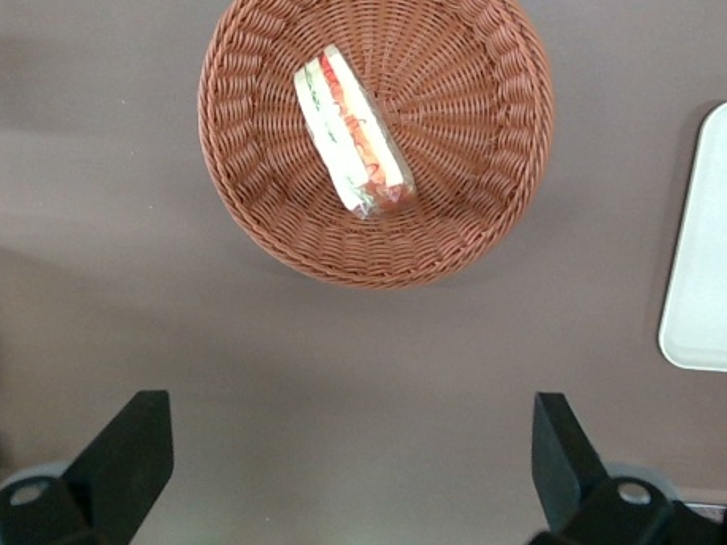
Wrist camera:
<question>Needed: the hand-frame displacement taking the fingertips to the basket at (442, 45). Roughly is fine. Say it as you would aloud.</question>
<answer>Right: two inches, up: five inches and forward: sixteen inches.</answer>
